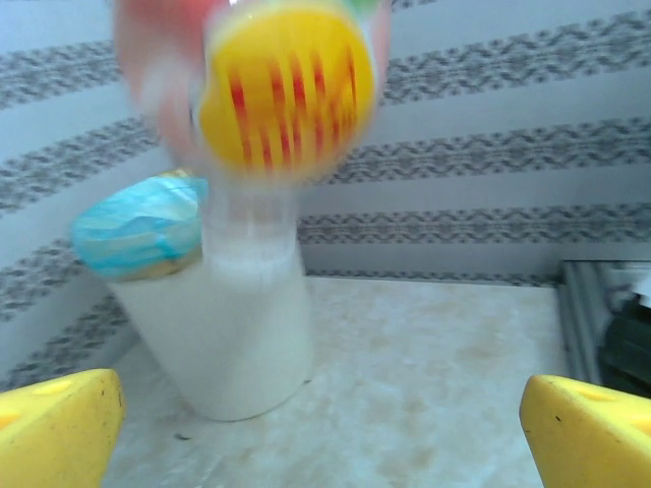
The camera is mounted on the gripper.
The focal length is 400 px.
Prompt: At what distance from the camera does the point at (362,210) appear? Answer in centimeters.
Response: 78.4 cm from the camera.

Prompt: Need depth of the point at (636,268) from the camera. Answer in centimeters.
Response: 62.8 cm, roughly.

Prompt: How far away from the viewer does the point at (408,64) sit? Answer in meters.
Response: Close to 0.621 m.

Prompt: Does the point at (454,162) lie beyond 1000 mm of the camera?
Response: No

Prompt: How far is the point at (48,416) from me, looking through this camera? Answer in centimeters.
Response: 7.0 cm, roughly.

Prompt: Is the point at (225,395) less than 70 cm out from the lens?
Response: Yes

